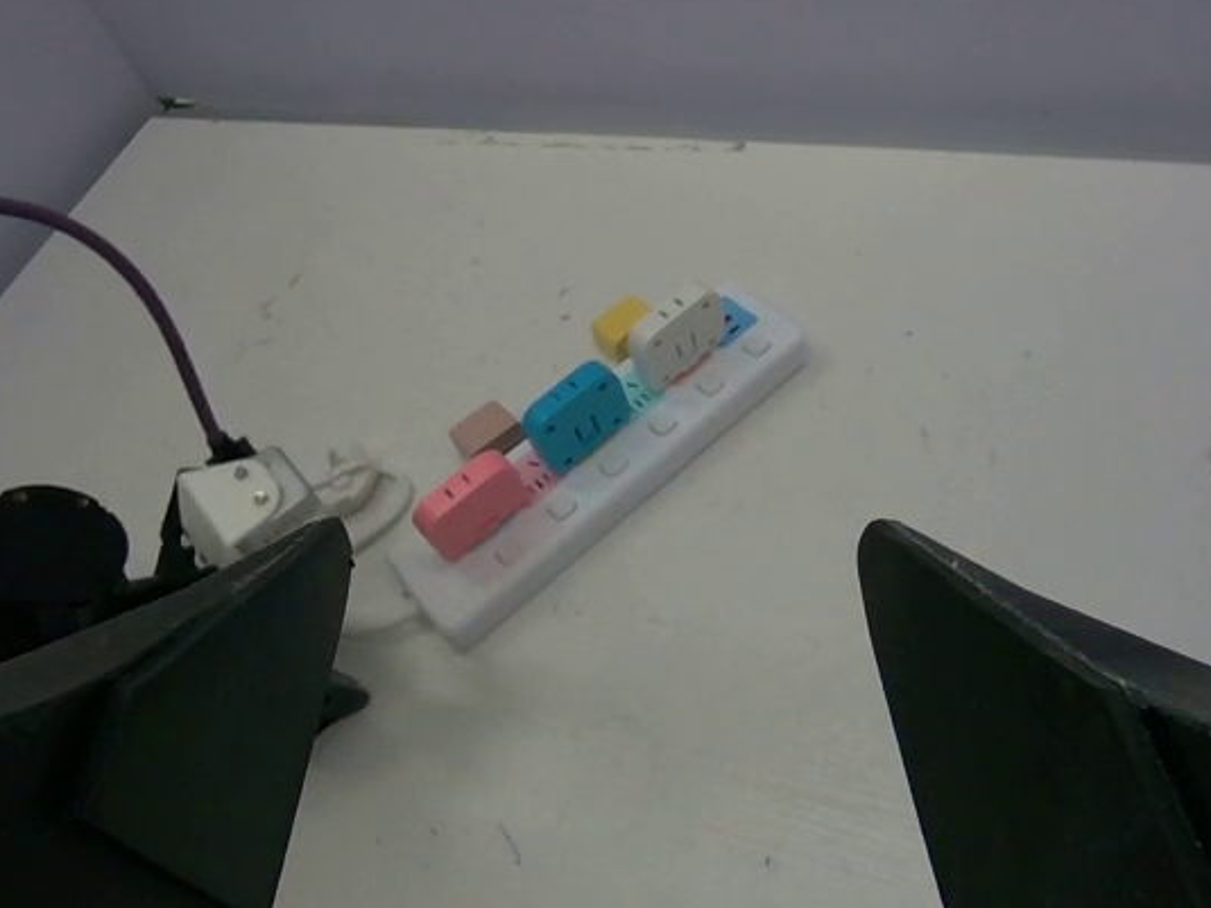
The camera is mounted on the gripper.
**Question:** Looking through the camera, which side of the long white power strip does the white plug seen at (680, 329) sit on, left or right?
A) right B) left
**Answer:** A

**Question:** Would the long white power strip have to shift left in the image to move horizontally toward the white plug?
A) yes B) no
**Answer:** B

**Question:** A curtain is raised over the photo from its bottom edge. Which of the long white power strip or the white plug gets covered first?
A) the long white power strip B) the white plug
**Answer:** A

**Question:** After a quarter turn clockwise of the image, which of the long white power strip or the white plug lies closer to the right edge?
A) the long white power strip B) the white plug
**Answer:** B

